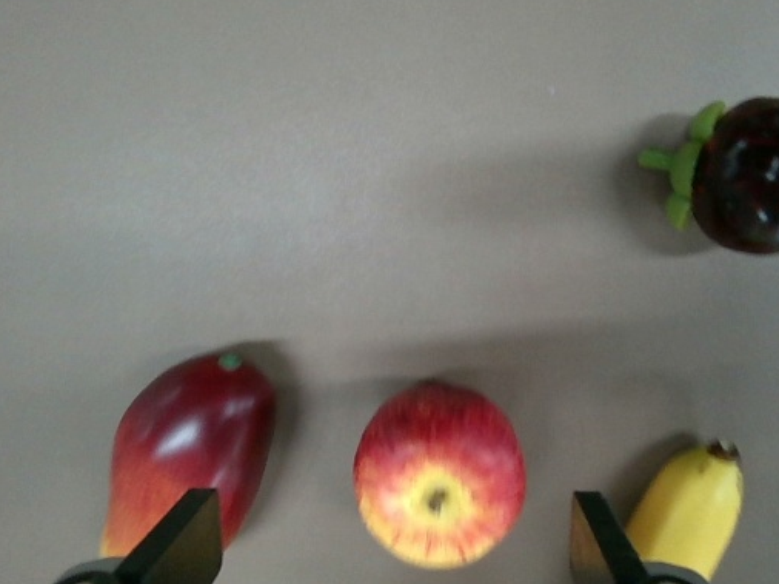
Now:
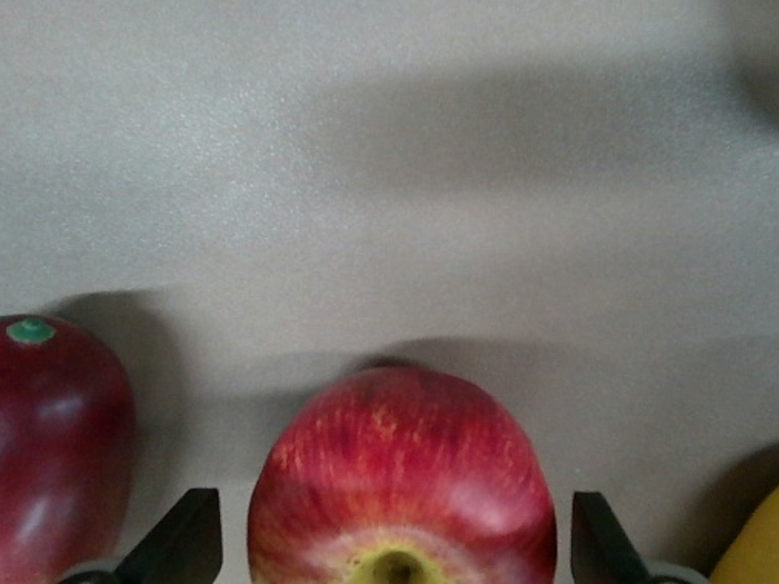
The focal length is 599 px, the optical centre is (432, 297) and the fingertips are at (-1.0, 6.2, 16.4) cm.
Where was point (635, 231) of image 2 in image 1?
[571, 307]
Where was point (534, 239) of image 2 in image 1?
[511, 311]
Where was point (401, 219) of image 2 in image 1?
[432, 300]
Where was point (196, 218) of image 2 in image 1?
[310, 298]
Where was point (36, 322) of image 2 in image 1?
[232, 357]
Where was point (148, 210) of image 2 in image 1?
[283, 293]
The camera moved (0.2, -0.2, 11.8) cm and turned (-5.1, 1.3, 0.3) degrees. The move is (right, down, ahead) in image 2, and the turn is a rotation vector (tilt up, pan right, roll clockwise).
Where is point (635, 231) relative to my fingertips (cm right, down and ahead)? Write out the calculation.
In image 1: (571, 307)
Lens distortion: small
Corrected for the turn = (571, 307) rotated by (5.1, -1.3, -0.3) degrees = (557, 253)
Shift in x = 557 - 635 = -78 px
Pixels from centre = 557 - 432 = 125 px
Depth = (focal length × move right - pixels from centre × move ahead) / shift = (599 × 0.2 - 125 × 11.8) / (-78) = (119.8 - 1475) / (-78) = -1355.2 / (-78) = 17.4 cm
Right of the camera = (x - centre x) × depth / focal length = (635 - 432) × 17.4 / 599 = 5.9 cm
Down from the camera = (y - centre y) × depth / focal length = (231 - 297) × 17.4 / 599 = -1.9 cm
From the fingertips = (right, down, depth) - fingertips = (5.9, -1.9, 17.4) - (-1.0, 6.2, 16.4) = (6.9, -8.1, 1.0) cm
Between the fingers? no
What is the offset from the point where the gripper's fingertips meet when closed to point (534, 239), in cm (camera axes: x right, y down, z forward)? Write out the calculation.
In image 1: (511, 311)
Lens distortion: small
Corrected for the turn = (511, 311) rotated by (5.1, -1.3, -0.3) degrees = (497, 257)
Shift in x = 497 - 534 = -37 px
Pixels from centre = 497 - 432 = 65 px
Depth = (focal length × move right - pixels from centre × move ahead) / shift = (599 × 0.2 - 65 × 11.8) / (-37) = (119.8 - 767) / (-37) = -647.2 / (-37) = 17.5 cm
Right of the camera = (x - centre x) × depth / focal length = (534 - 432) × 17.5 / 599 = 3.0 cm
Down from the camera = (y - centre y) × depth / focal length = (239 - 297) × 17.5 / 599 = -1.7 cm
From the fingertips = (right, down, depth) - fingertips = (3.0, -1.7, 17.5) - (-1.0, 6.2, 16.4) = (4.0, -7.9, 1.1) cm
Between the fingers? no
